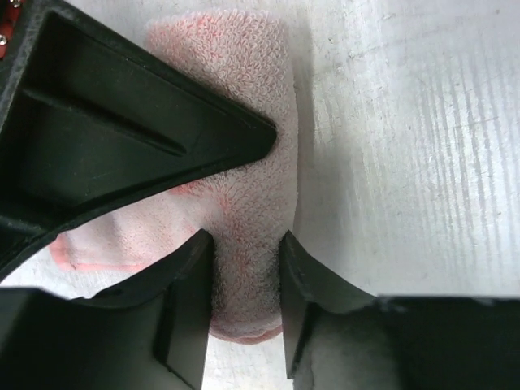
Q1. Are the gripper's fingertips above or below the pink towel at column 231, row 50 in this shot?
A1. The gripper's fingertips appear below the pink towel at column 231, row 50 in the shot.

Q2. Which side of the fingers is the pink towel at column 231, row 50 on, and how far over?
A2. 0.5 centimeters to the left or so.

